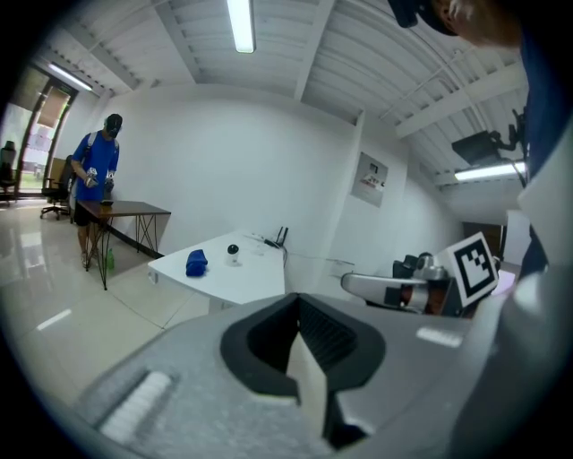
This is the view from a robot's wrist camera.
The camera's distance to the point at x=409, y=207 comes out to 1.7 metres.
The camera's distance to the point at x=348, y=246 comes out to 1.4 metres.
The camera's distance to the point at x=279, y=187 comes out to 1.5 metres.
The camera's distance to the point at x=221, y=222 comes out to 1.4 metres.
